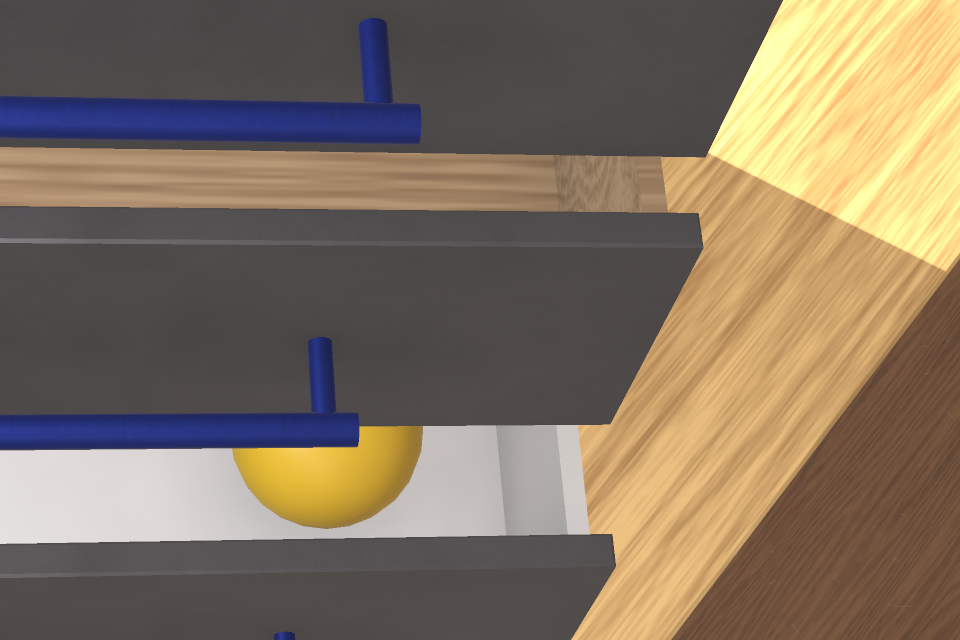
Estimate depth: point x=200, y=257. (Unit: mm) A rough figure will do. Digits only.

677

Does the camera see point x=340, y=535 from a shorter distance than point x=442, y=10? (yes/no)

No.

Looking at this photo, is point x=132, y=566 or point x=895, y=45 farther from where the picture was taken?

point x=895, y=45

What depth does the camera see point x=106, y=329 at? (Unit: mm) A rough figure will do. Digits only.

714

Give me the range from the camera to point x=609, y=118. (Unit: mm) A rough figure will do. Digits only.

671

What is the true 3D distance from point x=200, y=257 to point x=442, y=10? (Unit: mm) A rough figure will do. Digits only.

114

